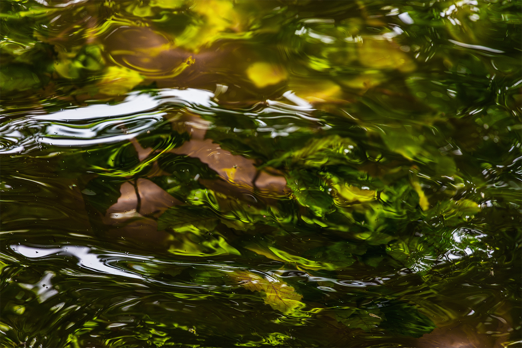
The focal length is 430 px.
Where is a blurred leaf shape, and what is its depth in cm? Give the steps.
Location: (271, 291)
Edge pixels: (233, 271), (303, 307)
Span in the image = sqrt((303 - 233)**2 + (307 - 271)**2) = 79 px
Actual span ~ 7.5 cm
Depth = focal length * actual span / span in the image = 430 * 7.5 / 79 = 40.8 cm
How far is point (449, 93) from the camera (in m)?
0.415
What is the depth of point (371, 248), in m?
0.413
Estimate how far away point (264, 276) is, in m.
0.415
